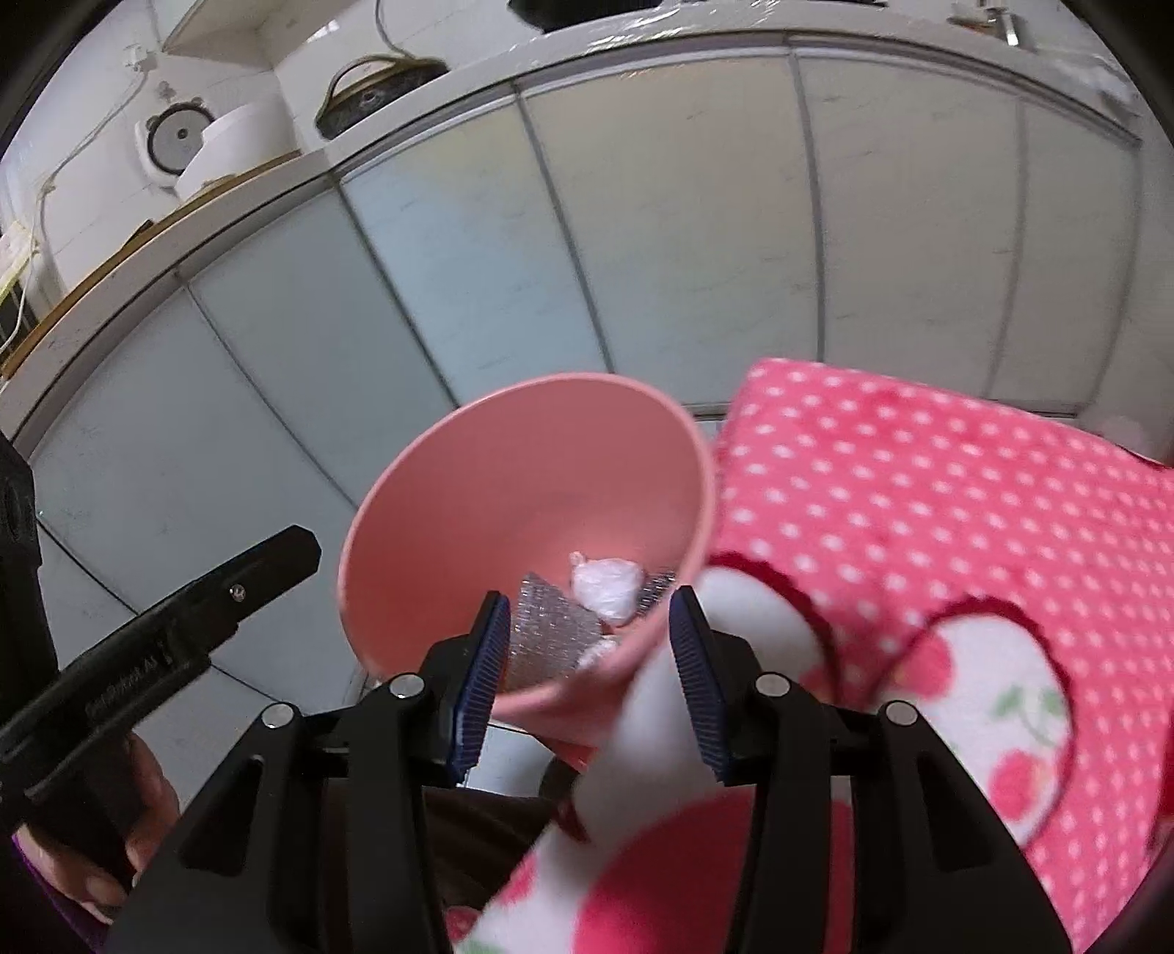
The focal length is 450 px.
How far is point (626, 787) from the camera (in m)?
0.131
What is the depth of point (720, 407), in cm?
85.8
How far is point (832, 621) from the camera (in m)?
0.152
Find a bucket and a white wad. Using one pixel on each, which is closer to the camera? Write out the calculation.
Bucket: at (529, 483), depth: about 35.8 cm
White wad: at (604, 583), depth: about 39.9 cm
Compare the depths: 35.8 < 39.9
Answer: bucket
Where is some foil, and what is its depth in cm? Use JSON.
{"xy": [547, 630], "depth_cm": 33.9}
